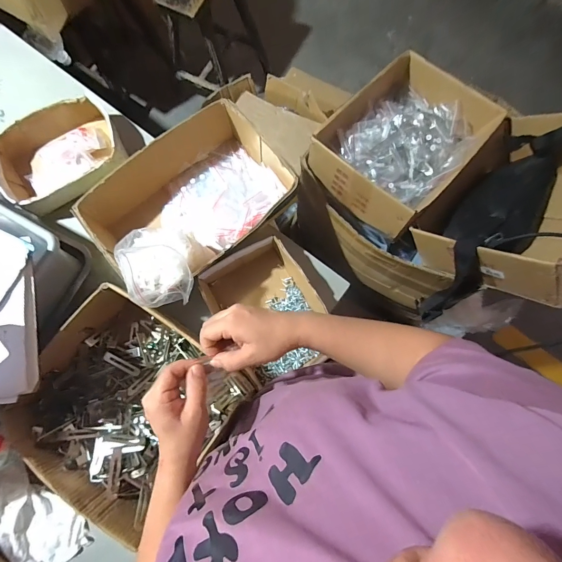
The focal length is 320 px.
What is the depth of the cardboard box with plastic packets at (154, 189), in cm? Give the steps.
Opposite edges: (102, 254), (262, 136)
Real size: about 37.6 cm
Size in the image = sqrt((262 - 102)^2 + (254 - 136)^2) = 199 px
Distance from the camera = focal length * real size / size in the image = 320 * 37.6 / 199 = 60.5 cm
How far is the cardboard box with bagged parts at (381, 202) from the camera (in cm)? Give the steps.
Opposite edges: (460, 80), (342, 205)
Real size: about 33.8 cm
Size in the image = sqrt((460 - 342)^2 + (205 - 80)^2) = 172 px
Distance from the camera = focal length * real size / size in the image = 320 * 33.8 / 172 = 62.9 cm
